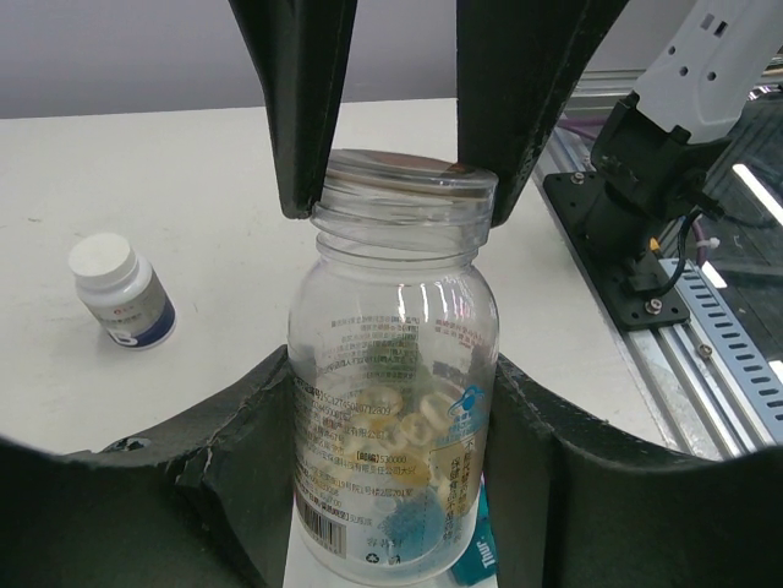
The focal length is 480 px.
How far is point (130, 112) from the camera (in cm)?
58.9
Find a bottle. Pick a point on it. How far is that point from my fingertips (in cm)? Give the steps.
Where the fingertips would meet: at (392, 357), depth: about 14.9 cm
Bottle: at (393, 319), depth: about 9.6 cm
Ahead = object depth - fingertip depth = 9.6 - 14.9 = -5.3 cm
Right of the fingertips: about 0.0 cm
Down from the fingertips: about -1.4 cm
Total distance = sqrt(ahead^2 + right^2 + down^2) = sqrt((-5.3)^2 + 0.0^2 + (-1.4)^2) = 5.5 cm
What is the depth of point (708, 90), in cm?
31.3
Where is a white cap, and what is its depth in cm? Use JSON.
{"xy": [102, 260], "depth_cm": 31.4}
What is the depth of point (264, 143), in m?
0.528
